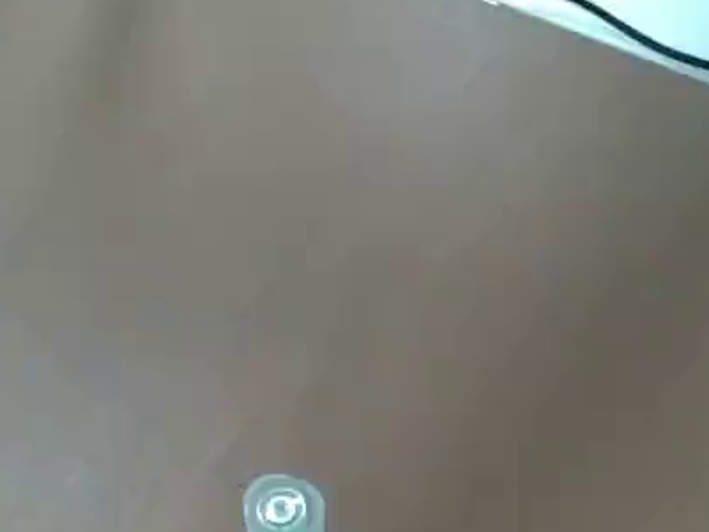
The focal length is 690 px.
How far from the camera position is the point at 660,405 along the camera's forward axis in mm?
301

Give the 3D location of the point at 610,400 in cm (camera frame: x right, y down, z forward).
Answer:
(11.5, 6.1, 30.6)

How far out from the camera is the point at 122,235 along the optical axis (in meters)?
0.410

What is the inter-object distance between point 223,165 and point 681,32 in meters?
0.269

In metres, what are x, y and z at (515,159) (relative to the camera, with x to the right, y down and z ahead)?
(0.086, -0.056, 0.375)

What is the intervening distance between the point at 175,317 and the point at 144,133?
136 millimetres

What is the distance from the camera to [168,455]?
1.114 feet

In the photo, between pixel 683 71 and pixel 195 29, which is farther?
pixel 195 29

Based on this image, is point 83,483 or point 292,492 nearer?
point 292,492

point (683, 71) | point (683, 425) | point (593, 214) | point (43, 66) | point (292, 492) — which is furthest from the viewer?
point (43, 66)

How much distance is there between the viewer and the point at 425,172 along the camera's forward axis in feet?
1.259

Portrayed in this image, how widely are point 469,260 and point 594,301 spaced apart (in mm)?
64

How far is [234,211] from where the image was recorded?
1.313 feet

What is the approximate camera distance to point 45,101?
18.76 inches

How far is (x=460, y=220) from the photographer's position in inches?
14.37

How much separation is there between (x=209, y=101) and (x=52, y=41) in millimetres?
151

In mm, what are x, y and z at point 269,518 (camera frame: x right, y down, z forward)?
(-16, 47, 124)

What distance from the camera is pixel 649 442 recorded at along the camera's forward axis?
0.294 m

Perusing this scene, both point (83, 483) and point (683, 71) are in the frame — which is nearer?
point (83, 483)

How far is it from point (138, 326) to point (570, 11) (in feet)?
1.012

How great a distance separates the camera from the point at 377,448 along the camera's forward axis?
31.9 cm

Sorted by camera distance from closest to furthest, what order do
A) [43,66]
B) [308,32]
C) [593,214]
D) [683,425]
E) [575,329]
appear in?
[683,425], [575,329], [593,214], [308,32], [43,66]

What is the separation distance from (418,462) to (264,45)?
28.7cm
